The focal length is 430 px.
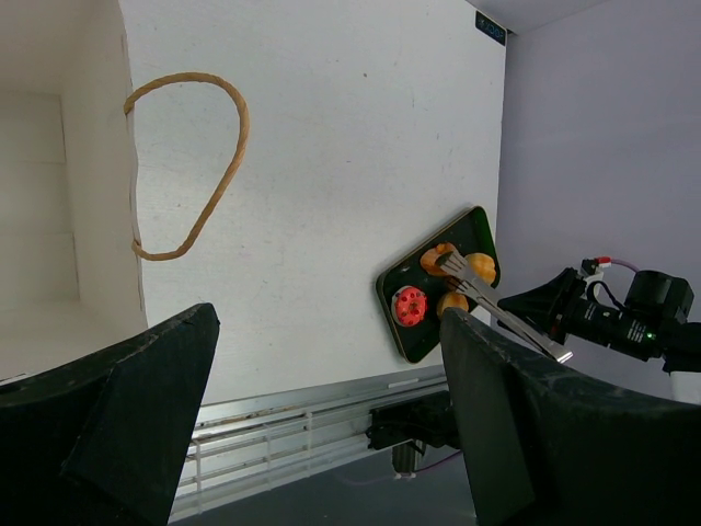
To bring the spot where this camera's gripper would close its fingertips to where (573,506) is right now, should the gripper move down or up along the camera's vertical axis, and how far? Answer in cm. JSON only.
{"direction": "down", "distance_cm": 2.2}

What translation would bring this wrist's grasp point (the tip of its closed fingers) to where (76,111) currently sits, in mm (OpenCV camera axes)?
(-222, -150, 215)

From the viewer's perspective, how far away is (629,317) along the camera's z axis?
575 millimetres

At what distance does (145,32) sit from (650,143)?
80.0 cm

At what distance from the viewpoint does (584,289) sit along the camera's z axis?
624 millimetres

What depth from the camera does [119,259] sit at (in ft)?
0.88

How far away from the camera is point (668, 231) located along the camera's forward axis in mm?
715

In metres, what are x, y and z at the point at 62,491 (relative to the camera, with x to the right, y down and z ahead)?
(-0.047, 0.038, 0.072)

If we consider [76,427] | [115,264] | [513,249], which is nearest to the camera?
[76,427]

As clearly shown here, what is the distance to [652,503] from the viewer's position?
0.171ft

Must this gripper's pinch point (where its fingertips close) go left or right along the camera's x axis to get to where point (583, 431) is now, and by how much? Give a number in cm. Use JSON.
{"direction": "right", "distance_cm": 4.0}

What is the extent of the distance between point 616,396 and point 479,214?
2.647ft

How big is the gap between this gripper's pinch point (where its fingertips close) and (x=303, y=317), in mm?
483

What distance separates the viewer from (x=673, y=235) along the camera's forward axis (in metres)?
0.71

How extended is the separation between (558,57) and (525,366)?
0.98 meters

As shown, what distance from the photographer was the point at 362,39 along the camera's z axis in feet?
2.17

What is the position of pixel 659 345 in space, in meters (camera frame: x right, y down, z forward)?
(0.402, 0.099, 0.537)

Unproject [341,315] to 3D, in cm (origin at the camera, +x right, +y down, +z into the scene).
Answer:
(-0.1, 7.4, 66.9)

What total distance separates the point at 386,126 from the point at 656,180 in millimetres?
476

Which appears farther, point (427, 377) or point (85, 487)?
point (427, 377)

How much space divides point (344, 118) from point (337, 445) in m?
0.51

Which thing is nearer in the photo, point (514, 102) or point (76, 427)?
point (76, 427)

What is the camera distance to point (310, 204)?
2.040 ft

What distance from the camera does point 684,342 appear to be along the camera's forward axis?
51.8cm

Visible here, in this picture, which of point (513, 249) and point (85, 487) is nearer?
point (85, 487)

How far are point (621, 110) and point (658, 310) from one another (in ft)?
1.35

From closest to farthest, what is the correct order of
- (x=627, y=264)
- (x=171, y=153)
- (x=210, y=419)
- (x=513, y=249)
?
(x=171, y=153) < (x=210, y=419) < (x=627, y=264) < (x=513, y=249)
